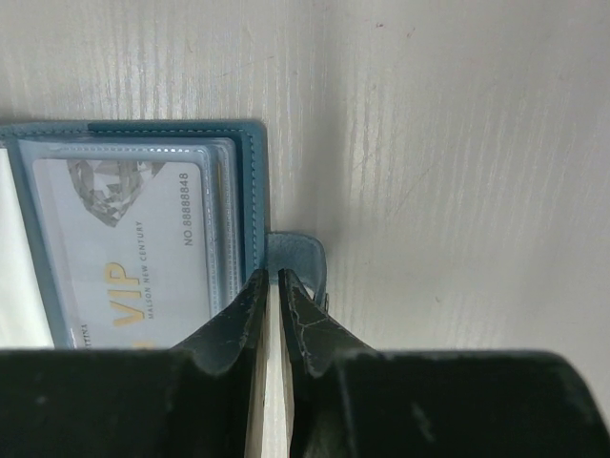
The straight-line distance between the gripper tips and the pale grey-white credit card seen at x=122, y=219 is 5.5cm.
